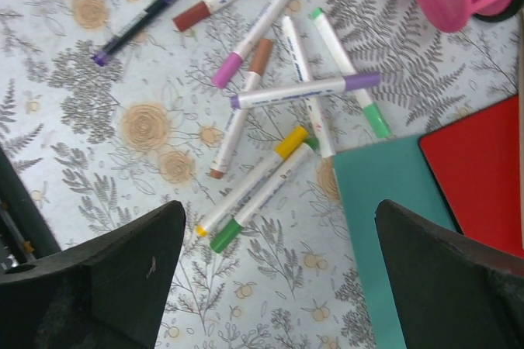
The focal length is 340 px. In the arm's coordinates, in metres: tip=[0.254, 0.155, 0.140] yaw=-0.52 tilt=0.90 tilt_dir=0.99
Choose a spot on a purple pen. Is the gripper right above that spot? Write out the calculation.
Purple pen: at (133, 27)
Where the gripper would land: (271, 193)
Offset right in the image ≈ -0.110 m
Offset up in the image ≈ 0.136 m
Image right, in the arm's axes = (cos(yaw), sin(yaw)) = (cos(-0.52), sin(-0.52)) = (0.868, -0.497)
Image up, in the arm's axes = (-sin(yaw), cos(yaw)) = (0.497, 0.868)
Move = offset right × image right + offset up × image up = -0.110 × (0.868, -0.497) + 0.136 × (0.497, 0.868) = (-0.028, 0.173) m
Target = tip + move = (0.254, 0.155) + (-0.028, 0.173) = (0.226, 0.328) m
Length of the move = √((-0.028)² + 0.173²) = 0.175 m
Lined up (within 0.02 m)? 0.175 ≥ 0.02, so no
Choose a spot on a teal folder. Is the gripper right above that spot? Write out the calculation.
Teal folder: at (382, 171)
Where the gripper would land: (271, 193)
Offset right in the image ≈ 0.097 m
Offset up in the image ≈ 0.018 m
Image right, in the arm's axes = (cos(yaw), sin(yaw)) = (cos(-0.52), sin(-0.52)) = (0.868, -0.497)
Image up, in the arm's axes = (-sin(yaw), cos(yaw)) = (0.497, 0.868)
Move = offset right × image right + offset up × image up = 0.097 × (0.868, -0.497) + 0.018 × (0.497, 0.868) = (0.093, -0.033) m
Target = tip + move = (0.254, 0.155) + (0.093, -0.033) = (0.347, 0.122) m
Length of the move = √(0.093² + (-0.033)²) = 0.099 m
Lined up (within 0.02 m)? 0.099 ≥ 0.02, so no
